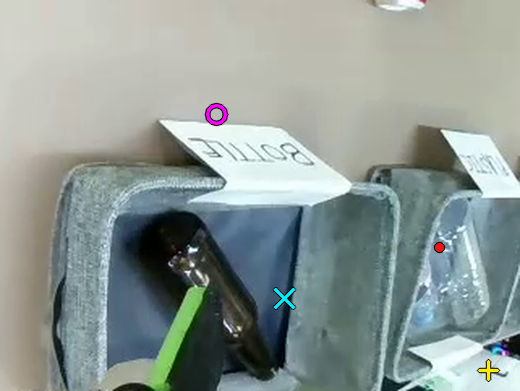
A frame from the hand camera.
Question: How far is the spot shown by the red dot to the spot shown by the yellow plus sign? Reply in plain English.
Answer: It comes to 48.9 cm.

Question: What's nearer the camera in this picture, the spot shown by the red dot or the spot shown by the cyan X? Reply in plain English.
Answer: The spot shown by the cyan X is the nearer one.

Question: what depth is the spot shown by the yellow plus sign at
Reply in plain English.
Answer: The depth is 104.4 cm.

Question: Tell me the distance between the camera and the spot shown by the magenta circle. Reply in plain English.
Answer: Close to 47.6 cm.

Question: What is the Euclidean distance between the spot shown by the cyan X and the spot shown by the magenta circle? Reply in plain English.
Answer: 20.7 cm

